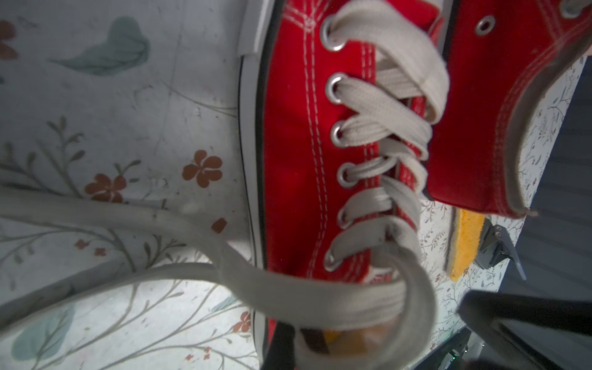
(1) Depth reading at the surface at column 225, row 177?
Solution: Depth: 10.3 cm.
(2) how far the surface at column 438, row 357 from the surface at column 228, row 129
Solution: It comes to 49.6 cm.
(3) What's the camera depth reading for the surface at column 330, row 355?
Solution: Close to 6.2 cm.
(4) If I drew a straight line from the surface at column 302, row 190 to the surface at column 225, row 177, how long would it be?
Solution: I get 4.2 cm.
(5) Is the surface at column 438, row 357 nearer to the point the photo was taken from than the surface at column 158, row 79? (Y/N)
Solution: N
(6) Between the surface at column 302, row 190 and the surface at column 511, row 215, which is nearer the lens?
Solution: The surface at column 302, row 190, I think.
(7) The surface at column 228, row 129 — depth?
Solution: That's 9.8 cm.
